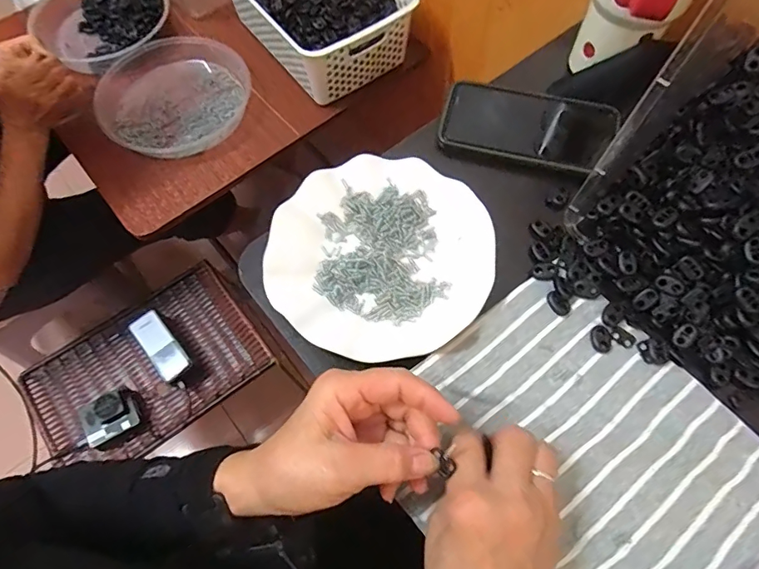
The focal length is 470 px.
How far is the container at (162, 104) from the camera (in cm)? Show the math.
Edge pixels: (93, 96), (250, 96)
True span: about 24.9 cm
Apparent span = 250 - 93 = 157 px
Distance from the camera = focal length * true span / apparent span = 470 * 24.9 / 157 = 74.5 cm
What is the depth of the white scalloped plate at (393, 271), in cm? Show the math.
Edge pixels: (263, 257), (496, 257)
True span: about 19.5 cm
Apparent span = 496 - 263 = 233 px
Distance from the camera = focal length * true span / apparent span = 470 * 19.5 / 233 = 39.3 cm
